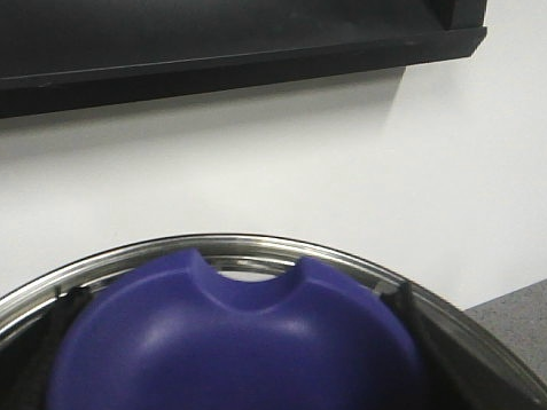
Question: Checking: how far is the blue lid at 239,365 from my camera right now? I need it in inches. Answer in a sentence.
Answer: From the lens, the blue lid at 239,365 is about 3.6 inches away.

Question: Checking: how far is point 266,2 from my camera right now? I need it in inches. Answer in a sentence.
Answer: From the lens, point 266,2 is about 13.5 inches away.

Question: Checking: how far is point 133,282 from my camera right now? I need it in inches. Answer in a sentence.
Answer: From the lens, point 133,282 is about 3.6 inches away.

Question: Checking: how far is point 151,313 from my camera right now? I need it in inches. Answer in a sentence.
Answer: From the lens, point 151,313 is about 3.6 inches away.

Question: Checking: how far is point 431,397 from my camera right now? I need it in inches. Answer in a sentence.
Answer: From the lens, point 431,397 is about 3.2 inches away.

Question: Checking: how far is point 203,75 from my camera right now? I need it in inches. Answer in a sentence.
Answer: From the lens, point 203,75 is about 12.4 inches away.

